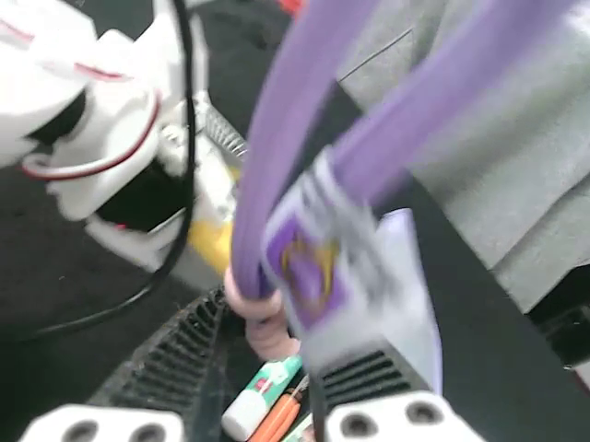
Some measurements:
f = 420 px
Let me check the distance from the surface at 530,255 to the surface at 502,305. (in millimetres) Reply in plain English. The distance of the surface at 530,255 from the surface at 502,305 is about 169 mm.
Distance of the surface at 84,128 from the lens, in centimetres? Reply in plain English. The camera is separated from the surface at 84,128 by 12.9 cm.
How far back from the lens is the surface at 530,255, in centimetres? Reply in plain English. From where the picture was taken, the surface at 530,255 is about 58.9 cm away.
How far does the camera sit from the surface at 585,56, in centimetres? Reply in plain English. The camera is separated from the surface at 585,56 by 47.1 cm.
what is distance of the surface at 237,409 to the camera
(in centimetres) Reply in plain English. The estimated depth of the surface at 237,409 from the camera is 25.6 cm.
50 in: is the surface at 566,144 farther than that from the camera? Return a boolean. false
